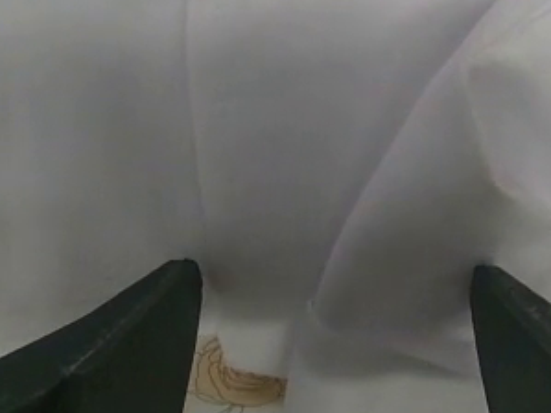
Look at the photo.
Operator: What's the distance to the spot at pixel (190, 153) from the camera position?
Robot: About 143 mm.
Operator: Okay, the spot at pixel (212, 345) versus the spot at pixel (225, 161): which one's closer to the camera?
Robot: The spot at pixel (225, 161).
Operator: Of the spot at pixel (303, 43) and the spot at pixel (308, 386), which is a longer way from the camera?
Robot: The spot at pixel (308, 386).
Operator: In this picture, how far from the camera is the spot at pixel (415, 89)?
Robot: About 131 mm.
